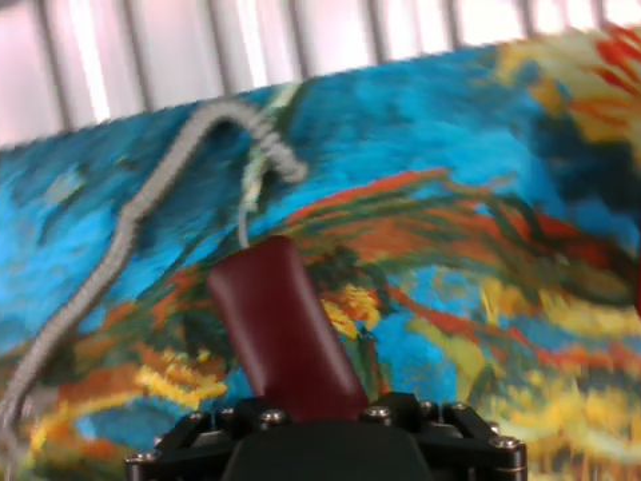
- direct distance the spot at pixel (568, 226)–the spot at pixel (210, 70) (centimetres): 20.5
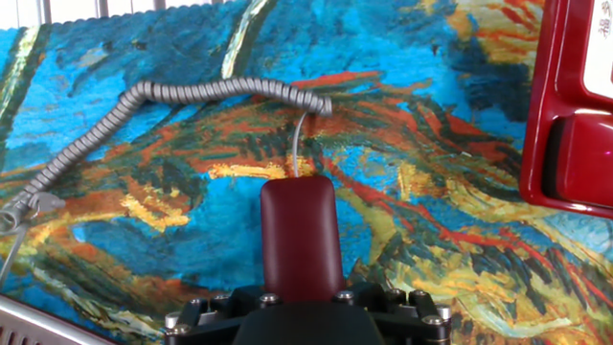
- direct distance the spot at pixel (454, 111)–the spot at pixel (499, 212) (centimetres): 7.3
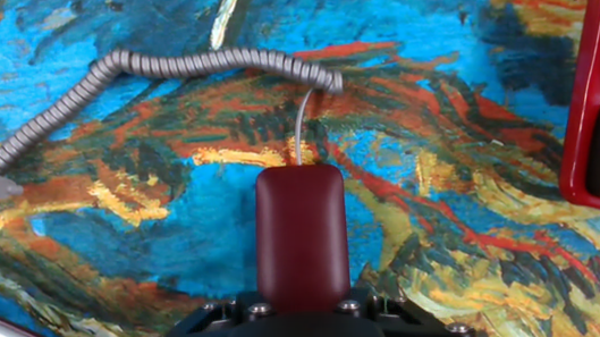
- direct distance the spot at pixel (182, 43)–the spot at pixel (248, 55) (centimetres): 4.3
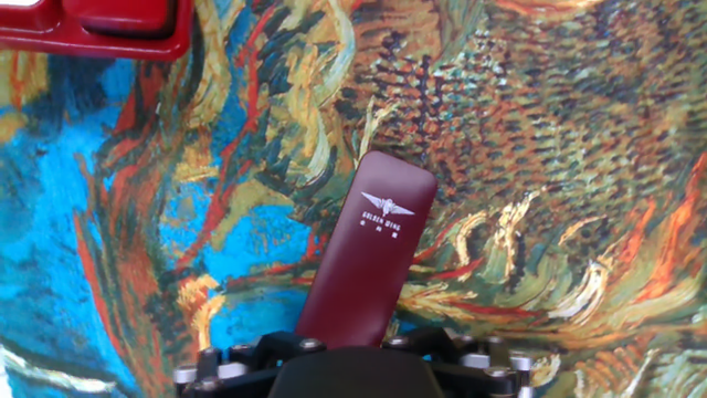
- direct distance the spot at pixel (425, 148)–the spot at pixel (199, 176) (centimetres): 14.0
